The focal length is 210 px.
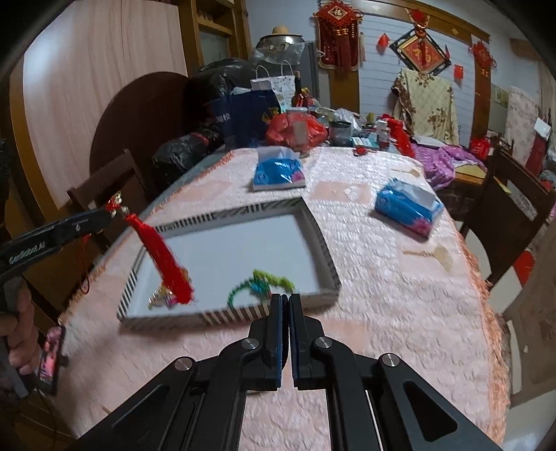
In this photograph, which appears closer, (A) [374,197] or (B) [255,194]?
(A) [374,197]

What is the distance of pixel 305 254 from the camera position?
34.7cm

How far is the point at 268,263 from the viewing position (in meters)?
0.34

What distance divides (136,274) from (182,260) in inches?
3.75

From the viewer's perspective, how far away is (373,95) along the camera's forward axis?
77.73 inches

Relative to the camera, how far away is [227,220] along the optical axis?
1.380 feet

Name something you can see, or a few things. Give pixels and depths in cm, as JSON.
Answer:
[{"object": "small multicoloured trinket", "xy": [162, 300], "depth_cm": 29.9}, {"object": "pink textured tablecloth", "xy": [382, 278], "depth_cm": 29.5}]

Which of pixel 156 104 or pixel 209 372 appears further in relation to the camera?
pixel 156 104

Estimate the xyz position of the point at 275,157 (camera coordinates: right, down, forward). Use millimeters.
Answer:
(-10, -225, 510)

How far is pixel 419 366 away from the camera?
187 millimetres

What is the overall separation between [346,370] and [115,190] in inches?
41.32

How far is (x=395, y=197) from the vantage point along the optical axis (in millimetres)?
370

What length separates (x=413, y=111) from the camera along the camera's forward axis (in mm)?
1852

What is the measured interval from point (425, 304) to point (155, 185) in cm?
109.4

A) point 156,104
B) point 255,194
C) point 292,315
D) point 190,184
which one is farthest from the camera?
point 156,104

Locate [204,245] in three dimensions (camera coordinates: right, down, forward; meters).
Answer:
(-0.143, -0.003, 0.391)

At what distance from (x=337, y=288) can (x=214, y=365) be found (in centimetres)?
20.6

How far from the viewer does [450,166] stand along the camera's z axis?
1365 millimetres
